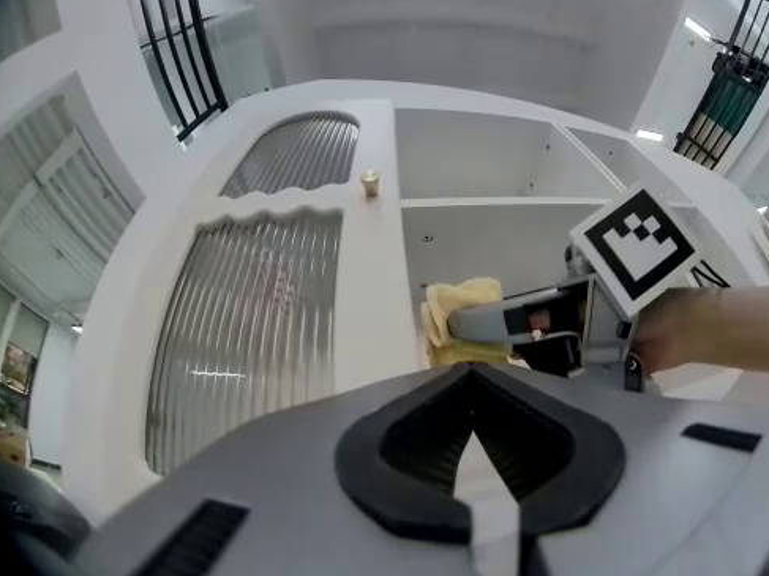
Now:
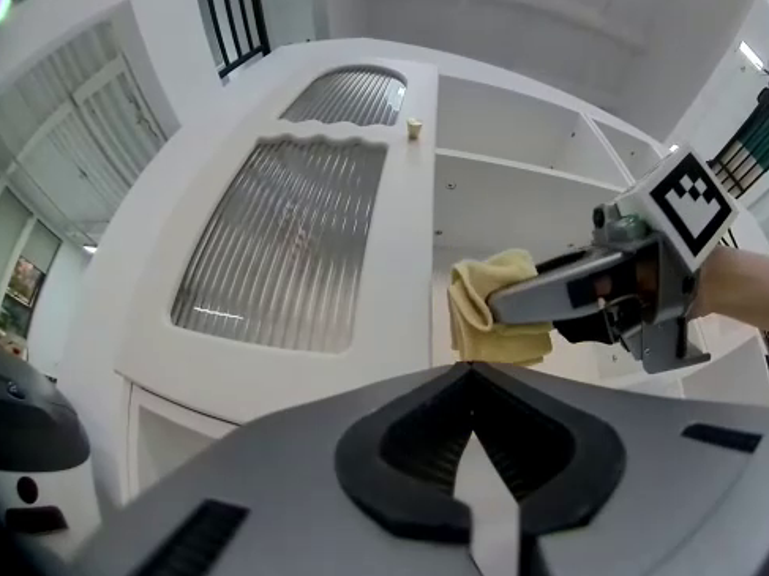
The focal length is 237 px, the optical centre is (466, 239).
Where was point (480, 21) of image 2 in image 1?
[433, 45]
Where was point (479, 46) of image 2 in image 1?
[435, 70]
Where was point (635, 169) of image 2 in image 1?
[619, 171]
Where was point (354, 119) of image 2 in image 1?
[301, 179]
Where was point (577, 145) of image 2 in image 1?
[554, 158]
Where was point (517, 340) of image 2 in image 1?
hidden
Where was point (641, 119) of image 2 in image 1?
[604, 112]
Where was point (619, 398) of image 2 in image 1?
on the gripper
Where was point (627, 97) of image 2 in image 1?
[587, 94]
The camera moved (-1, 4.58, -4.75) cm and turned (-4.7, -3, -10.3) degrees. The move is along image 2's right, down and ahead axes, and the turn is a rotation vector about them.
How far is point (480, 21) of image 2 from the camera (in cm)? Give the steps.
In image 1: (433, 45)
Lens distortion: too large to triangulate
Estimated depth: about 266.7 cm
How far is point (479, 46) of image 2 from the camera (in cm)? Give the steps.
In image 1: (435, 70)
Lens distortion: too large to triangulate
Estimated depth: about 295.8 cm
